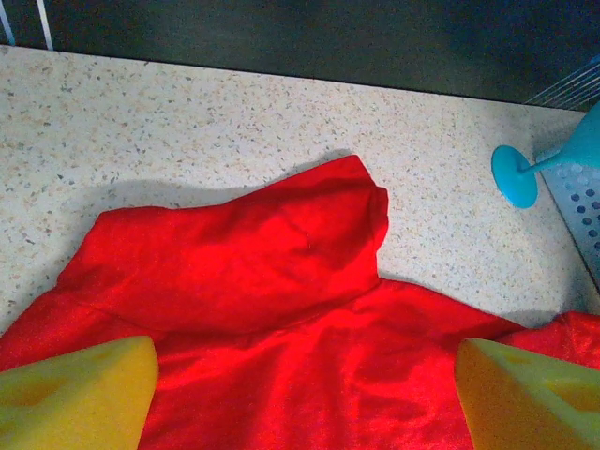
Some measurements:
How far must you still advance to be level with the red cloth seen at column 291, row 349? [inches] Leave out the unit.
4

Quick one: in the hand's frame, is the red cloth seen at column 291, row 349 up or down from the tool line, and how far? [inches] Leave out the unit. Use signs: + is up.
-4

